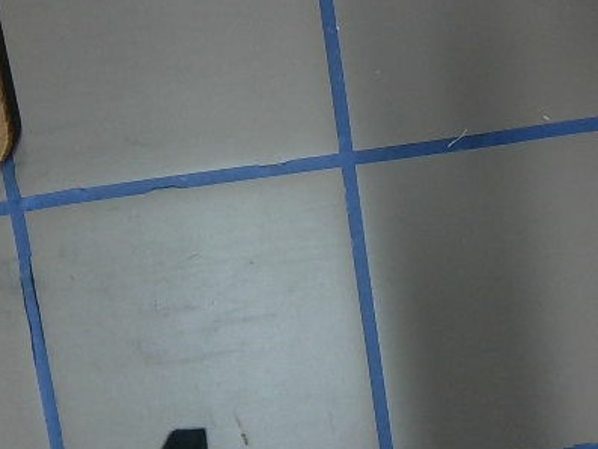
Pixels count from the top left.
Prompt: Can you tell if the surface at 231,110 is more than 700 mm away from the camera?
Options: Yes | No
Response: No

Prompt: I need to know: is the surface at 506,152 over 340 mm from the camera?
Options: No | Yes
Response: Yes

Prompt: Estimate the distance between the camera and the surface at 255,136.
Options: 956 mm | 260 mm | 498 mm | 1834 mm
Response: 498 mm

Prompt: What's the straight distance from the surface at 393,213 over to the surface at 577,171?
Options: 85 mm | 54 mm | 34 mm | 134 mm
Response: 134 mm

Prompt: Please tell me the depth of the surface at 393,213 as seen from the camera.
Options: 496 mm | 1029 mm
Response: 496 mm

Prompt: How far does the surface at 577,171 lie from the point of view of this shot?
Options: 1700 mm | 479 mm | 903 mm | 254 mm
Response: 479 mm

